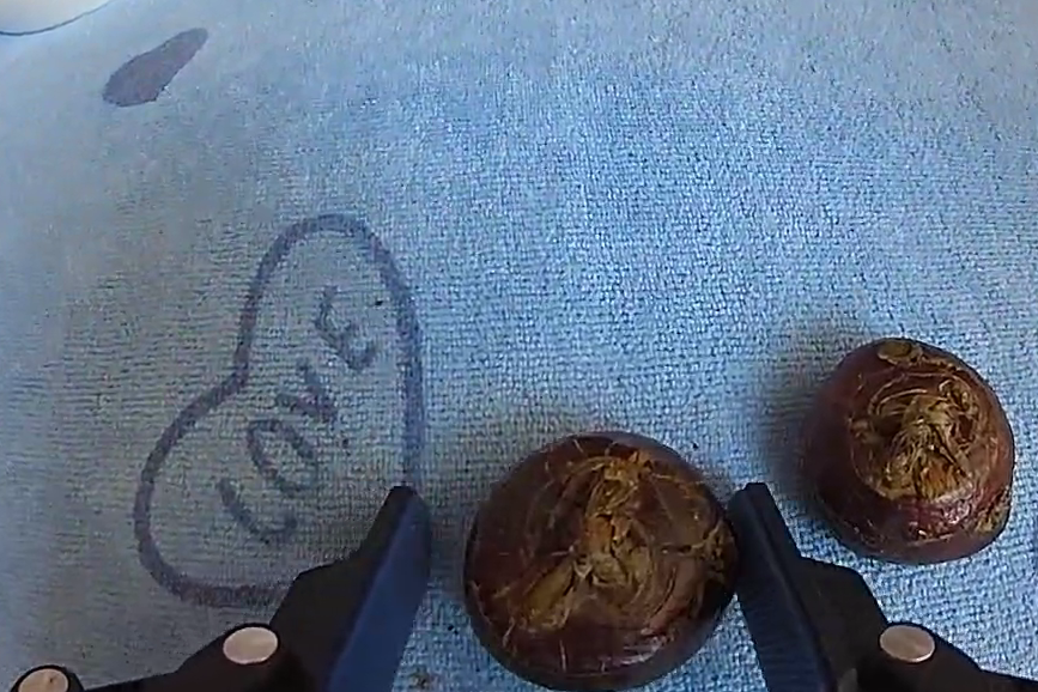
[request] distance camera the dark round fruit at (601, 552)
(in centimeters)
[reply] Roughly 10.0 cm from the viewpoint.
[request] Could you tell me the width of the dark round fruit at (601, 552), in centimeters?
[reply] Approximately 4.1 cm.
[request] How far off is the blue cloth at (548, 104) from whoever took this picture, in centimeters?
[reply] The depth is 17.4 cm.
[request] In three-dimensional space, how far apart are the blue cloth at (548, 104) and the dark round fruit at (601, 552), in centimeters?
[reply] Roughly 11.2 cm.
